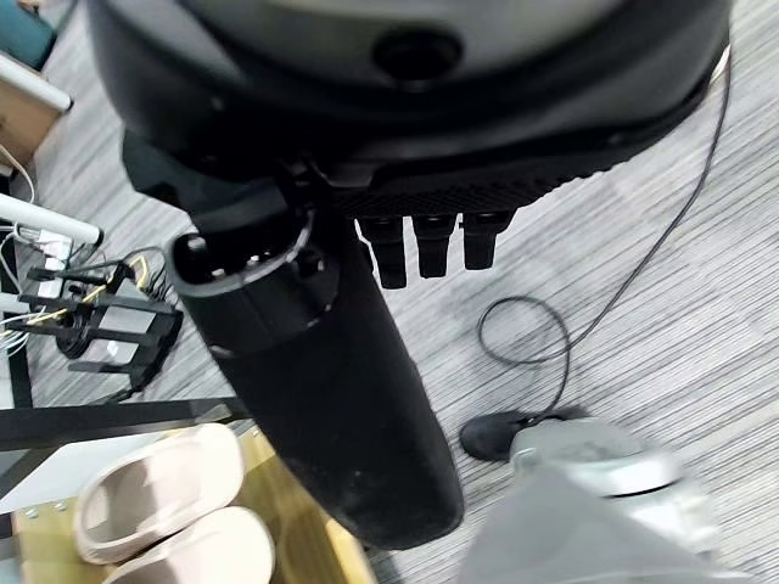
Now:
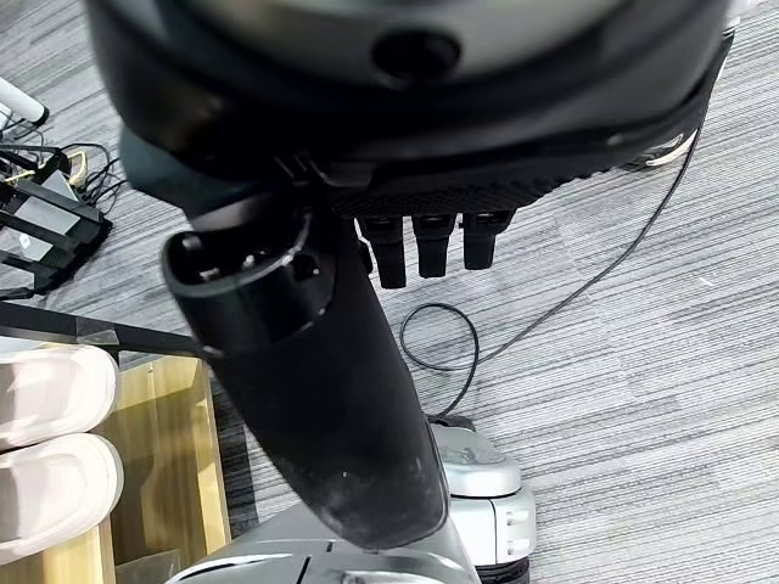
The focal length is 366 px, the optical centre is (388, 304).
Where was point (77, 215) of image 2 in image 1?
[152, 312]
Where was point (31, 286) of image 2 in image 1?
[128, 387]
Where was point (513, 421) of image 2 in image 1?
[631, 397]
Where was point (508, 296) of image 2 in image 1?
[582, 269]
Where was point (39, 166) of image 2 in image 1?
[108, 280]
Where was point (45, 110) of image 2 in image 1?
[100, 230]
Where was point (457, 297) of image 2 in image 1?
[527, 285]
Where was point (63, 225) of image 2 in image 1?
[143, 324]
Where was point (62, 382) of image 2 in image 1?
[194, 463]
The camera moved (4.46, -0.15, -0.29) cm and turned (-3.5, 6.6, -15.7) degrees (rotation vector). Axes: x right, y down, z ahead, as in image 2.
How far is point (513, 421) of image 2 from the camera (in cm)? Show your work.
In image 1: (631, 397)
Lens distortion: small
With the camera's turn undone = (631, 397) rotated by (3.5, -6.6, 15.7) degrees = (543, 421)
Disparity in x = 543 - 513 = 30 px
Pixels from centre = 543 - 388 = 155 px
Depth = (focal length × move right - pixels from centre × move ahead) / disparity = (366 × 4.46 - 155 × (-0.29)) / 30 = (1632.36 - (-44.95)) / 30 = 1677.31 / 30 = 55.9 cm
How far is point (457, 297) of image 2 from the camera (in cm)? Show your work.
In image 1: (527, 285)
Lens distortion: small
With the camera's turn undone = (527, 285) rotated by (3.5, -6.6, 15.7) degrees = (484, 295)
Disparity in x = 484 - 457 = 27 px
Pixels from centre = 484 - 388 = 96 px
Depth = (focal length × move right - pixels from centre × move ahead) / disparity = (366 × 4.46 - 96 × (-0.29)) / 27 = (1632.36 - (-27.84)) / 27 = 1660.2 / 27 = 61.5 cm
